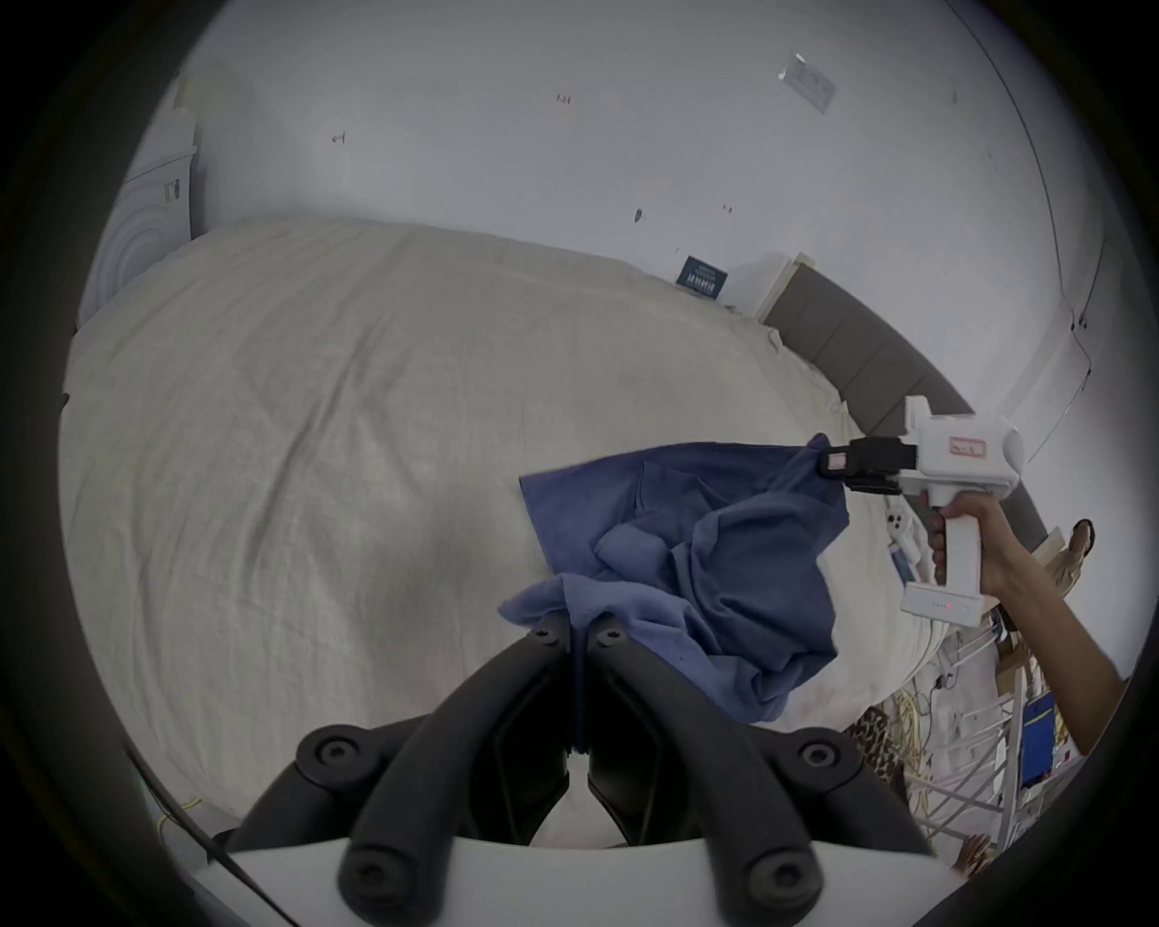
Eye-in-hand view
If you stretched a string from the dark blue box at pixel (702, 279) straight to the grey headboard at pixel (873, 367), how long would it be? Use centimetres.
66.4 cm
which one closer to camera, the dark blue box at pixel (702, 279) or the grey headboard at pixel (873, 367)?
the grey headboard
